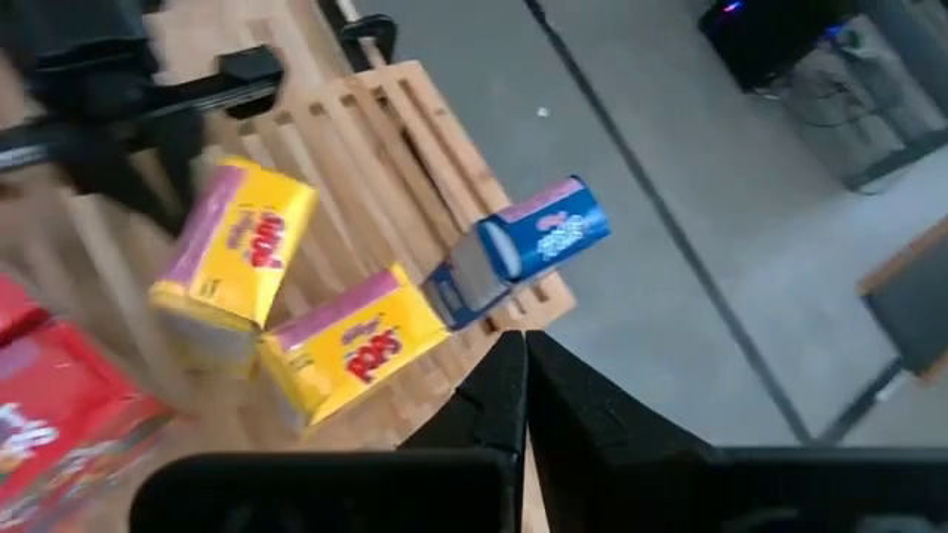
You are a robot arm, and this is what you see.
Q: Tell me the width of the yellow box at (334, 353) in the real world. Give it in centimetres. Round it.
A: 4 cm
